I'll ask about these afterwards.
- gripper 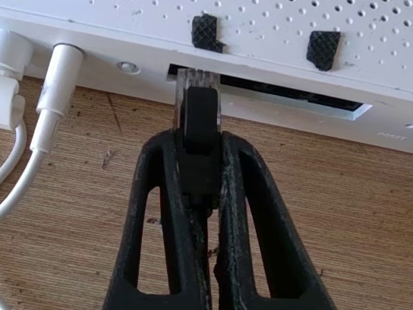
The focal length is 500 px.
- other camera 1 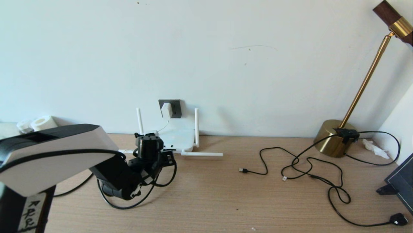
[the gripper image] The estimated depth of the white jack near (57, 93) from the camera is 4.7 inches.
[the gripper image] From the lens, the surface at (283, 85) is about 5.1 inches away.
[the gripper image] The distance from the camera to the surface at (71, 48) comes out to 4.9 inches.
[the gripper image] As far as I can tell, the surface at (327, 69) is 4.9 inches from the camera.
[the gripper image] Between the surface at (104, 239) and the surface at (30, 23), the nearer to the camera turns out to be the surface at (30, 23).
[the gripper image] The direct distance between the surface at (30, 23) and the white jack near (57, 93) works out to 0.7 inches.
